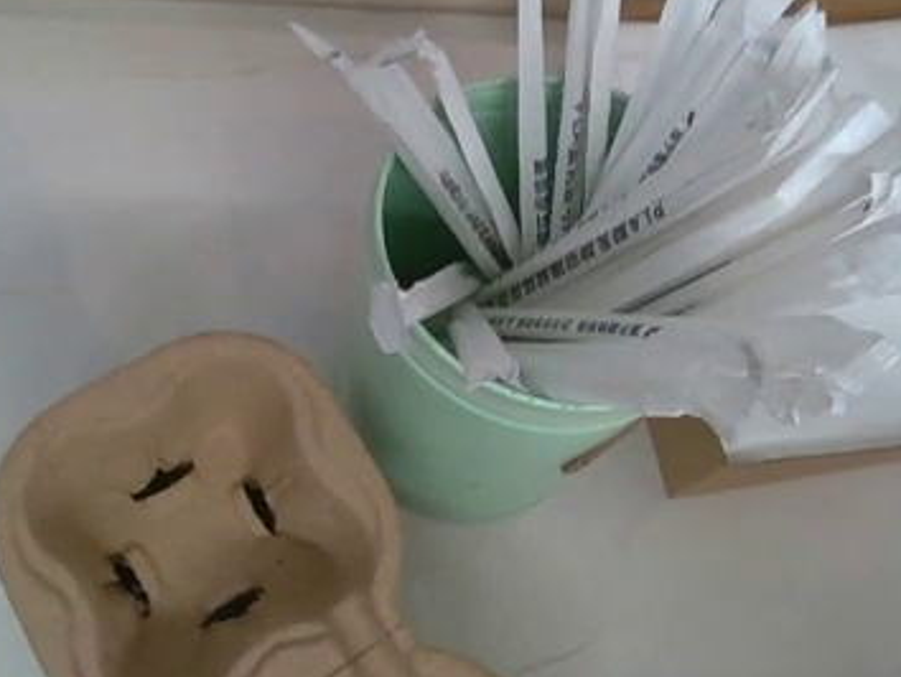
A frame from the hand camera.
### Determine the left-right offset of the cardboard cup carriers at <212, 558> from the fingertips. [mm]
left 67

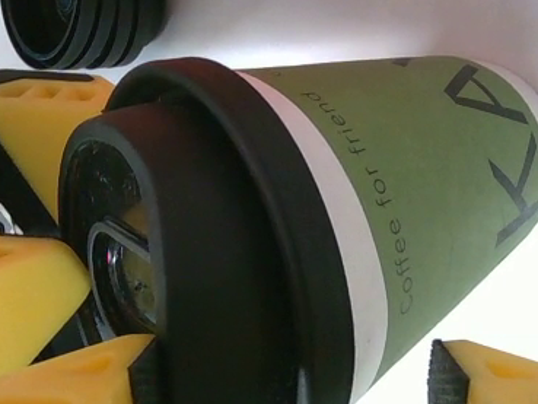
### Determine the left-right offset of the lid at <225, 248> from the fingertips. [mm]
left 12

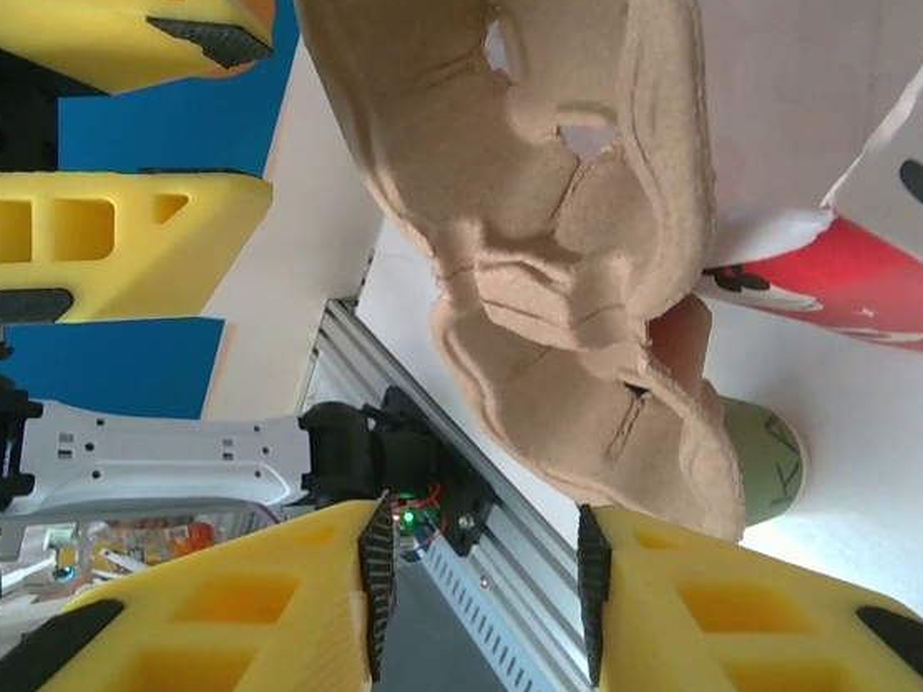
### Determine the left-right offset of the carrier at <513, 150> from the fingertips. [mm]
right 8

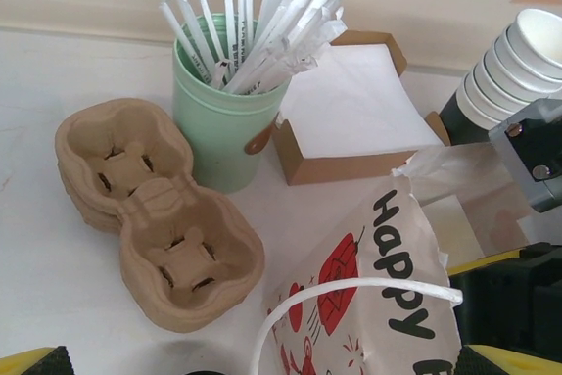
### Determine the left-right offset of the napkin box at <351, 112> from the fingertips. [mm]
right 119

